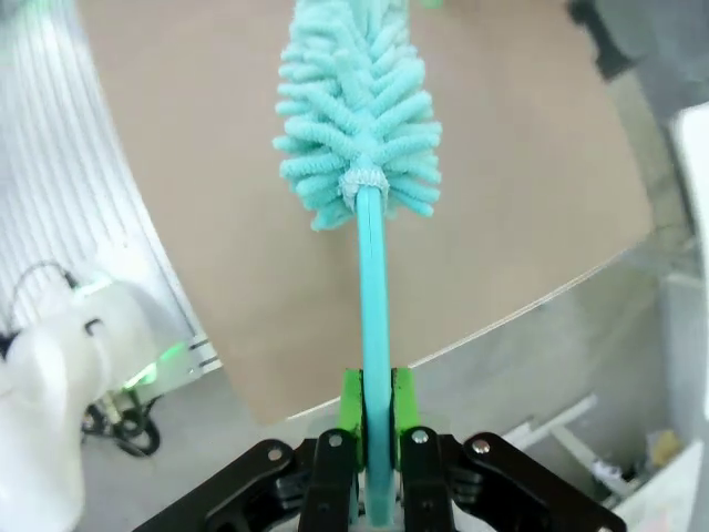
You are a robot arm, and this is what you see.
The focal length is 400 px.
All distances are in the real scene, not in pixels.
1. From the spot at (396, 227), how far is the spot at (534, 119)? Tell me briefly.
It's about 20.8cm.
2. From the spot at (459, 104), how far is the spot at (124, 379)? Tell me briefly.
It's about 49.0cm.
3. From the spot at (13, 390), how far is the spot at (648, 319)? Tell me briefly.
It's about 182.7cm.
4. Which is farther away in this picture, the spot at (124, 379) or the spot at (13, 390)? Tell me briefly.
That would be the spot at (124, 379).
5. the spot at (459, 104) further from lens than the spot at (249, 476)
Yes.
